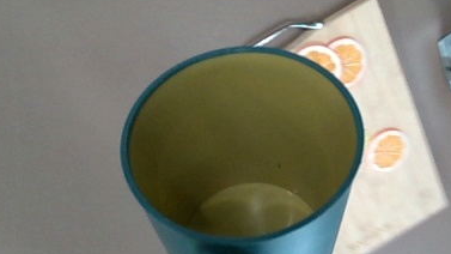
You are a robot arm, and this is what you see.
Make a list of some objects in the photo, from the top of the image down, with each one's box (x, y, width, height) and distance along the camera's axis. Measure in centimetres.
1. orange slice: [328, 37, 39, 50], 51.4 cm
2. orange slice: [297, 44, 45, 35], 49.8 cm
3. orange slice: [367, 129, 42, 42], 58.5 cm

